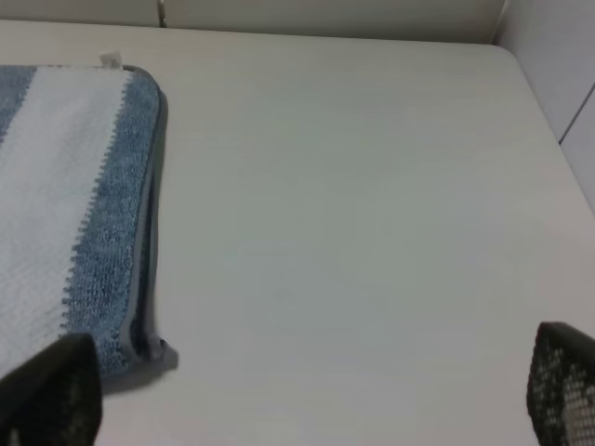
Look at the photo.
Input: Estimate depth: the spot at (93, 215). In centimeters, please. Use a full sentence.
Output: The depth of the spot at (93, 215) is 44.5 cm.
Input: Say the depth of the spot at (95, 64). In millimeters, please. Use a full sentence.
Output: The estimated depth of the spot at (95, 64) from the camera is 590 mm.
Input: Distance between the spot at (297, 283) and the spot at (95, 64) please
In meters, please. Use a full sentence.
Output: The direct distance between the spot at (297, 283) and the spot at (95, 64) works out to 0.332 m.
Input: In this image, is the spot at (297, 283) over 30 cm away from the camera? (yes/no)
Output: Yes.
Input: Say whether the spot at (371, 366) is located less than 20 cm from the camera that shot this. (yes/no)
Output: No.
